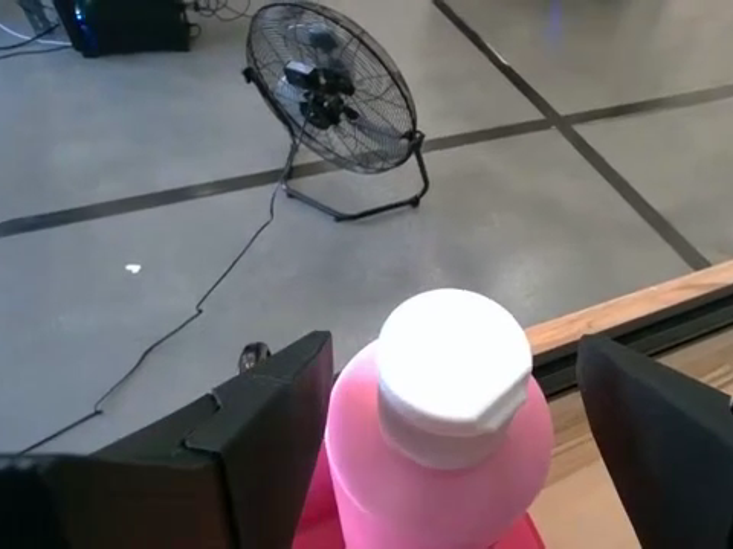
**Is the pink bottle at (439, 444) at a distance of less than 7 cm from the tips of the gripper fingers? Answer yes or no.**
yes

